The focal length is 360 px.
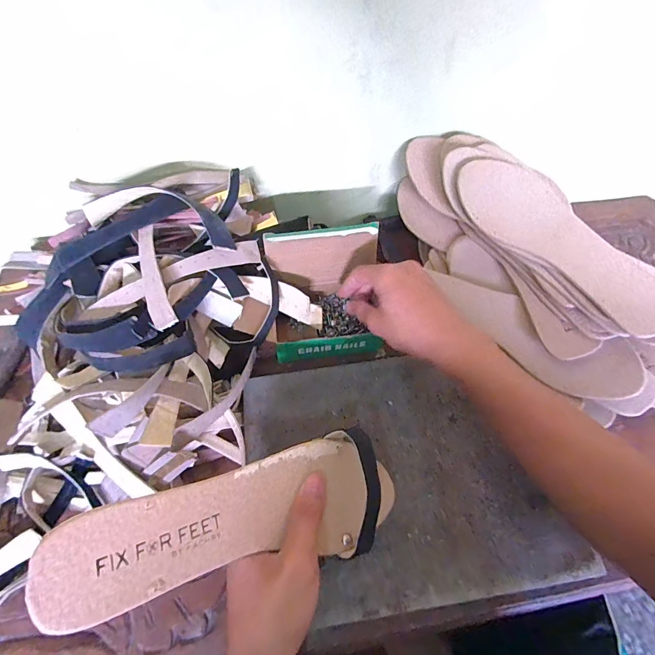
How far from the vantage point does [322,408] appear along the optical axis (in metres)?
0.373

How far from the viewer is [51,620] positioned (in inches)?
6.87

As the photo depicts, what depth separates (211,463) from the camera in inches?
13.87

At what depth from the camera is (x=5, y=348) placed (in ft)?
1.252

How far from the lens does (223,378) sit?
39.2 cm

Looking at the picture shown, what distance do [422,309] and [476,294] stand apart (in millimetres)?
130

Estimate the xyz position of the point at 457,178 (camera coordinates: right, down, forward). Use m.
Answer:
(0.138, -0.159, 0.388)

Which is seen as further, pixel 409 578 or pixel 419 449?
pixel 419 449

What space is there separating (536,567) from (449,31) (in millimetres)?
478

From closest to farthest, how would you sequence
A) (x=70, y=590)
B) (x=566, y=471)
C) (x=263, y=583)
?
(x=70, y=590)
(x=263, y=583)
(x=566, y=471)

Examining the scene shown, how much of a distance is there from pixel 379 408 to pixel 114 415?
237 millimetres

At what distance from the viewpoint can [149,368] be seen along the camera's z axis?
0.304 m

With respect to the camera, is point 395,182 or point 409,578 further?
point 395,182

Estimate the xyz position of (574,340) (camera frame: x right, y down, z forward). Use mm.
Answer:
(239, 12, 358)

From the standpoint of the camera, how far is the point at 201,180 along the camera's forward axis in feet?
1.298

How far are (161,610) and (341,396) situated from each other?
23.4cm

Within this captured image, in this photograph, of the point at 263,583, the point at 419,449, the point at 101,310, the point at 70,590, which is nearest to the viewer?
the point at 70,590

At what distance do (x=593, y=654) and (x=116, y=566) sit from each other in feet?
1.660

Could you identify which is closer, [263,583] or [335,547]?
[263,583]

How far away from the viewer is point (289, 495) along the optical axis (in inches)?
10.41

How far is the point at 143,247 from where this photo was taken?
0.310m

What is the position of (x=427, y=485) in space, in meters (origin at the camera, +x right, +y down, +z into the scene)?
(0.092, 0.146, 0.343)
